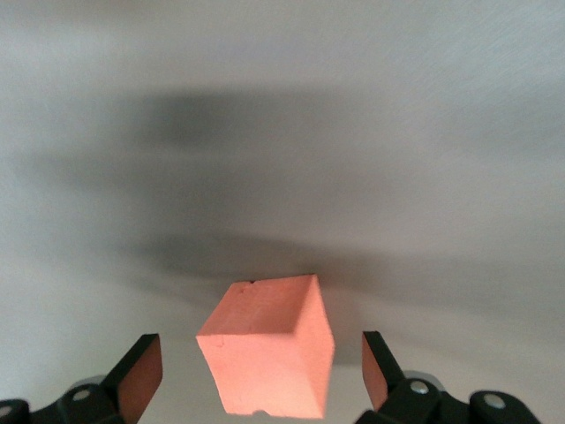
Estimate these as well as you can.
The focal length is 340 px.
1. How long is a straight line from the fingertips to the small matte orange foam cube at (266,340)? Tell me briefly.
Approximately 1.3 centimetres.
